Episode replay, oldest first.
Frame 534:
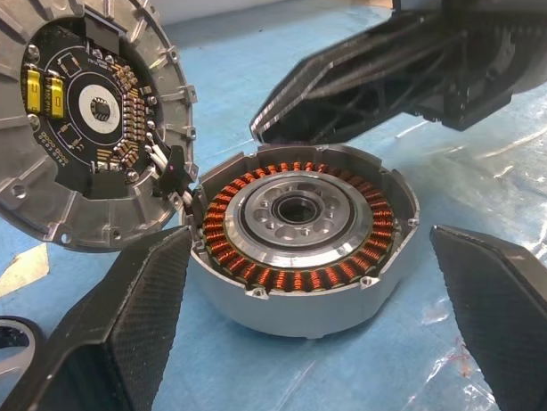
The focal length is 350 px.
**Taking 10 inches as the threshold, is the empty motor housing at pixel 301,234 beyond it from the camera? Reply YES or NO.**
NO

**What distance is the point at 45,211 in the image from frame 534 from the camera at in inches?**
3.6

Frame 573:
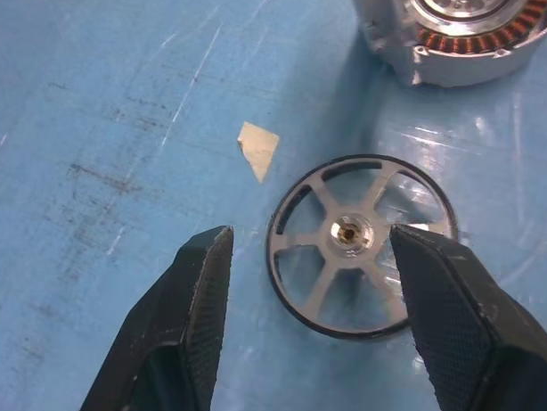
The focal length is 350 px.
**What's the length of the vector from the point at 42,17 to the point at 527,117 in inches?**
13.1

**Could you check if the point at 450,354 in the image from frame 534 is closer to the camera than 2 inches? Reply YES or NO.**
NO

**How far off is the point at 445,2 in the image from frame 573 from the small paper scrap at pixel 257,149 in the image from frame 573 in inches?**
4.6

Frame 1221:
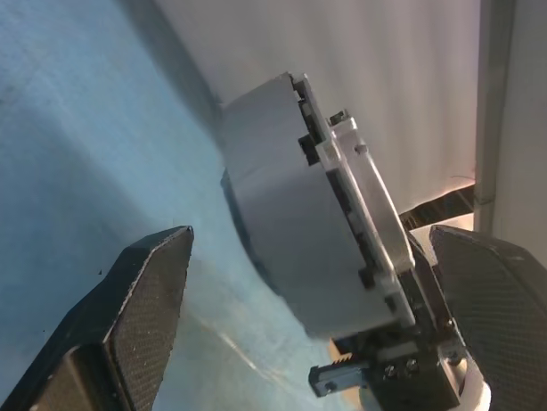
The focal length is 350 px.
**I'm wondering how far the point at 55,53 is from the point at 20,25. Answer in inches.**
0.9

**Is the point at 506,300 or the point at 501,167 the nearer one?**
point at 506,300

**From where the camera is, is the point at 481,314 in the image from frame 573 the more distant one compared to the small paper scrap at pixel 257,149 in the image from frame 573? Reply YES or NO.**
NO

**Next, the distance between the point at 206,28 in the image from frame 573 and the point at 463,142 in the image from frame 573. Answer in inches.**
6.8

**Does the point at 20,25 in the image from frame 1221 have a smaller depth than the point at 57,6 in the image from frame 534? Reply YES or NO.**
NO

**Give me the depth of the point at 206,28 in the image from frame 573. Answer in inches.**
9.0

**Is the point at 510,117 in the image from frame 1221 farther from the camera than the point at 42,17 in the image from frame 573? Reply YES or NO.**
YES

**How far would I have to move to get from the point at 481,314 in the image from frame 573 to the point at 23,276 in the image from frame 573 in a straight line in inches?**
9.8

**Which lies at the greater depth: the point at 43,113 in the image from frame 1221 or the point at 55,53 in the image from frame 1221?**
point at 55,53 in the image from frame 1221

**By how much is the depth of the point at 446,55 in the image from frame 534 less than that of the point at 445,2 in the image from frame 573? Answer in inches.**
2.0

